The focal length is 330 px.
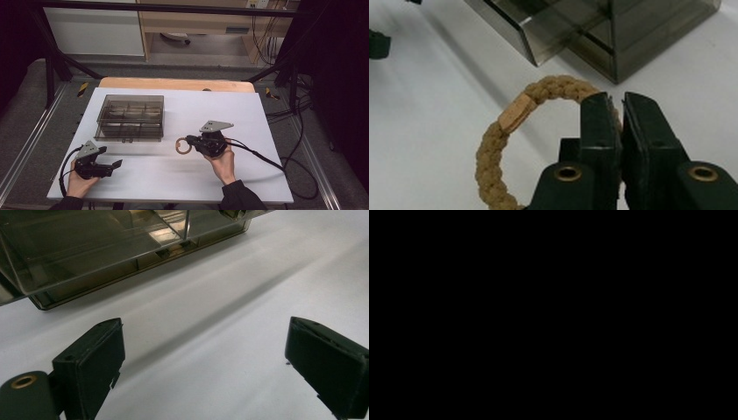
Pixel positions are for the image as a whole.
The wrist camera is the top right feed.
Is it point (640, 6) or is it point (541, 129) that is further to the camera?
point (541, 129)

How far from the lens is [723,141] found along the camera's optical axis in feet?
0.72

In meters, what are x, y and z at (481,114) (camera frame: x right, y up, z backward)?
(-0.058, -0.007, -0.280)

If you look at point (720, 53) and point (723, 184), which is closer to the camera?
point (723, 184)

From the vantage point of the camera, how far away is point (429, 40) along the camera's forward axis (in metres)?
0.36

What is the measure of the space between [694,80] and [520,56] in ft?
0.52

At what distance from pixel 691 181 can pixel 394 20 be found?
1.327 feet

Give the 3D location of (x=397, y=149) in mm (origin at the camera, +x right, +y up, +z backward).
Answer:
(-122, -35, -275)

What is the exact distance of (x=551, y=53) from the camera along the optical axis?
203 mm

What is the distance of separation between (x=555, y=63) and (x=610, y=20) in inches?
3.68

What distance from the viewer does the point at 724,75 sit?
25.4 cm

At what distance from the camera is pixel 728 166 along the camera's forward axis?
0.686 feet

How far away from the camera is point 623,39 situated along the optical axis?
233 mm

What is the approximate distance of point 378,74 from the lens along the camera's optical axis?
0.34m

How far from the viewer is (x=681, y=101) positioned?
248mm

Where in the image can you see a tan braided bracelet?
(508, 136)

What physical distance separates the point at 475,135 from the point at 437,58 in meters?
0.11

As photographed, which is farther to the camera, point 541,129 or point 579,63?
point 579,63
